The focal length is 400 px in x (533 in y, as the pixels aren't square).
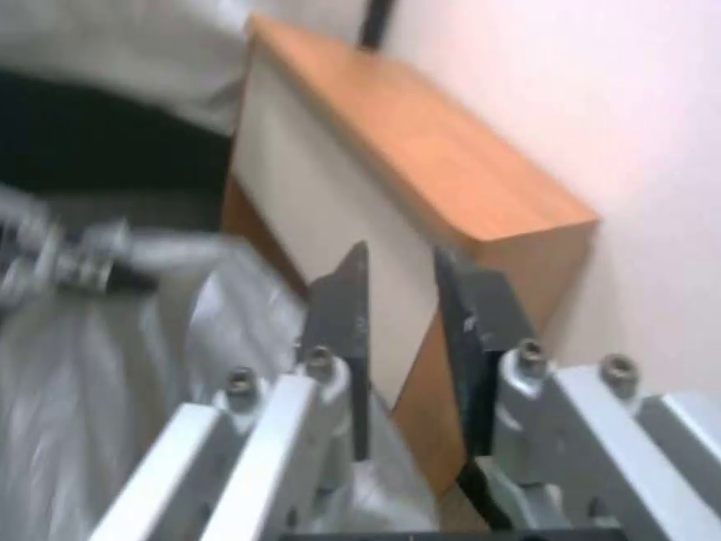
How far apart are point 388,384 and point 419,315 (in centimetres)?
7.1

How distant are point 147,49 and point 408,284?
418 millimetres

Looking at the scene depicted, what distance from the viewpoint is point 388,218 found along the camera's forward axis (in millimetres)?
379

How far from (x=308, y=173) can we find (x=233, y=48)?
0.233 m

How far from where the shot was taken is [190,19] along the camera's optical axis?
52.6 centimetres

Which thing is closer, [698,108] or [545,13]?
[698,108]

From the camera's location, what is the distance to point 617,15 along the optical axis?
492mm

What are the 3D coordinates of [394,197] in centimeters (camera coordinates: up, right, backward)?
(5.1, 3.2, -37.1)

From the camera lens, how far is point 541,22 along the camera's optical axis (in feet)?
1.835

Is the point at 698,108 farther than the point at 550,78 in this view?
No

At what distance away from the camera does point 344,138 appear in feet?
1.326

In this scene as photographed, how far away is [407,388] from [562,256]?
0.240 metres

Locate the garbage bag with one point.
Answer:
(98, 365)

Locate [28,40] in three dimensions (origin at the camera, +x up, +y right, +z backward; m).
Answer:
(0.180, -0.347, -0.415)

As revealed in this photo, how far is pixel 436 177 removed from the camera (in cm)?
36.5

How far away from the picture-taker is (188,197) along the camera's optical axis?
67.7 cm

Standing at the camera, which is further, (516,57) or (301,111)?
(516,57)

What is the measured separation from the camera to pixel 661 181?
1.560 feet
